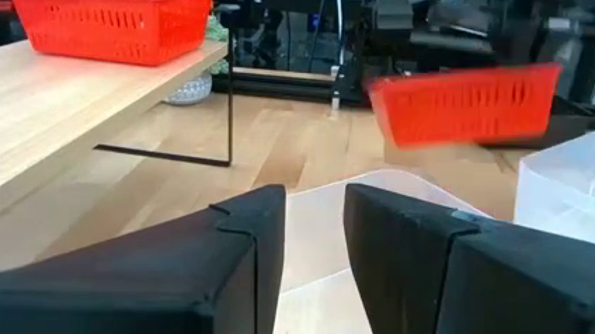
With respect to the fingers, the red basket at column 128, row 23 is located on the left.
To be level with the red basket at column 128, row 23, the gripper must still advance 28.4 cm.
